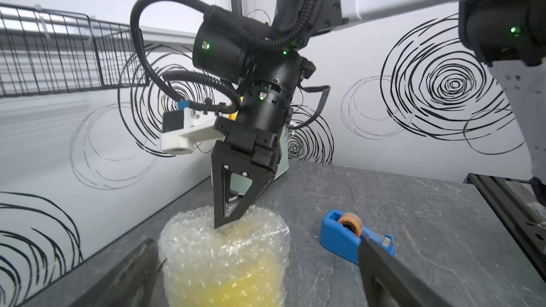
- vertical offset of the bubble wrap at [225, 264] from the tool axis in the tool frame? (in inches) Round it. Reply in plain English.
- For the arm to point straight at the bubble wrap at [225, 264], its up/down shift in gripper coordinates is 3 in down.
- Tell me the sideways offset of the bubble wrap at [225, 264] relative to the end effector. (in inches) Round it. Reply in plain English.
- The arm's lateral step to align the jaws with the bubble wrap at [225, 264] is 1 in left.
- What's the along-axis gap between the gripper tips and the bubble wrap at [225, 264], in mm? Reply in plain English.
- Along the tool axis, the bubble wrap at [225, 264] sits beyond the tool tip by 44 mm.
